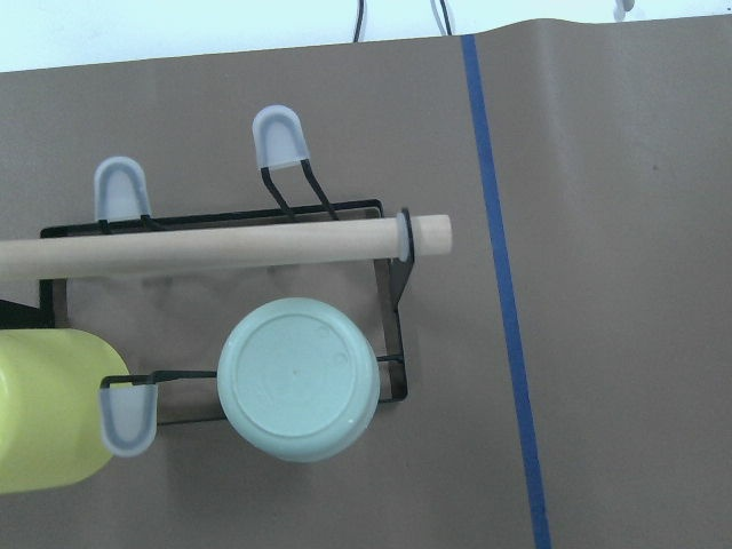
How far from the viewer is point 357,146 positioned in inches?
14.94

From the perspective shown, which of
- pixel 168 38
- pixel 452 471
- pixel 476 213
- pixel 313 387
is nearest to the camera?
pixel 313 387

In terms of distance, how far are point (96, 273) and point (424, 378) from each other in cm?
22.4

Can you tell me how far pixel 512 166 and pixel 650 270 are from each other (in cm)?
11.8

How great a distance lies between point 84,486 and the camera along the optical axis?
1.108ft

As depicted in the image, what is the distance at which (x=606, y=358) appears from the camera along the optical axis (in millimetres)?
354

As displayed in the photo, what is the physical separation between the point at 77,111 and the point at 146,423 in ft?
0.936

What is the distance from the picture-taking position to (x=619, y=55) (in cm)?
39.3

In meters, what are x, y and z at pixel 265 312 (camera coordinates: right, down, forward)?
(-0.038, 0.014, 0.200)

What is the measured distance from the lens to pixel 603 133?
382 mm

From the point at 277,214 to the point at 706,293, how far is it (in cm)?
29.9

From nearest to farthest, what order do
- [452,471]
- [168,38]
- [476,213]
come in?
[452,471] < [476,213] < [168,38]

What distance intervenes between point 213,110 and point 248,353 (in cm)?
24.8

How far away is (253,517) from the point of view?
1.100ft

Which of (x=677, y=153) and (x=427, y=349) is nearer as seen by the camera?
(x=427, y=349)

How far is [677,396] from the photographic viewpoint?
1.147 feet

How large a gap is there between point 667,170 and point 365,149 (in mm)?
215

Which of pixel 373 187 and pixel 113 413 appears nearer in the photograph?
pixel 113 413

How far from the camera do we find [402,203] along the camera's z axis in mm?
372

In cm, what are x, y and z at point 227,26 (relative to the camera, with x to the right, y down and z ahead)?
(-13.2, -23.8, 50.4)

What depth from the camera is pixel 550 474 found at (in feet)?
1.118

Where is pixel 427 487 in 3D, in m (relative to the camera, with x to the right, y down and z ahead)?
(0.039, 0.135, 0.339)
